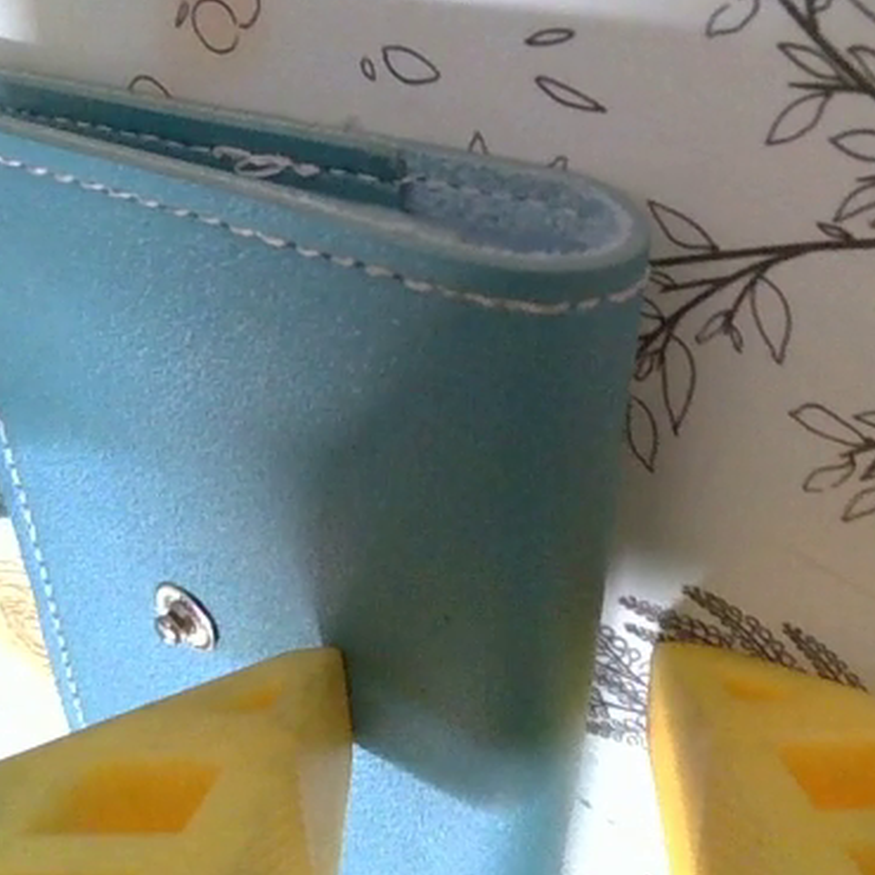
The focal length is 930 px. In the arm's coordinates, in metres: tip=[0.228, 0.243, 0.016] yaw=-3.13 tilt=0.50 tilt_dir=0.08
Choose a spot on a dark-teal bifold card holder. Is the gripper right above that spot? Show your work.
Dark-teal bifold card holder: at (299, 372)
Where the gripper would land: (503, 687)
Gap right in the picture ~ -0.014 m
Gap up in the picture ~ 0.037 m
Picture right, in the arm's axes = (cos(yaw), sin(yaw)) = (cos(-3.13), sin(-3.13)) = (-1.000, -0.012)
Picture up, in the arm's axes = (-sin(yaw), cos(yaw)) = (0.012, -1.000)
Move = gap right * picture right + gap up * picture up = -0.014 * (-1.000, -0.012) + 0.037 * (0.012, -1.000) = (0.014, -0.037) m
Target = tip + move = (0.228, 0.243) + (0.014, -0.037) = (0.242, 0.206) m
Distance to move = sqrt(0.014**2 + (-0.037)**2) = 0.040 m
Lined up (within 0.02 m)? 0.040 >= 0.02, so no
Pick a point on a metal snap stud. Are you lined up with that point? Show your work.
Metal snap stud: at (183, 620)
Where the gripper would land: (503, 687)
Gap right in the picture ~ -0.036 m
Gap up in the picture ~ -0.001 m
Picture right, in the arm's axes = (cos(yaw), sin(yaw)) = (cos(-3.13), sin(-3.13)) = (-1.000, -0.012)
Picture up, in the arm's axes = (-sin(yaw), cos(yaw)) = (0.012, -1.000)
Move = gap right * picture right + gap up * picture up = -0.036 * (-1.000, -0.012) + (-0.001) * (0.012, -1.000) = (0.036, 0.001) m
Target = tip + move = (0.228, 0.243) + (0.036, 0.001) = (0.264, 0.244) m
Distance to move = sqrt(0.036**2 + 0.001**2) = 0.036 m
Lined up (within 0.02 m)? 0.036 >= 0.02, so no
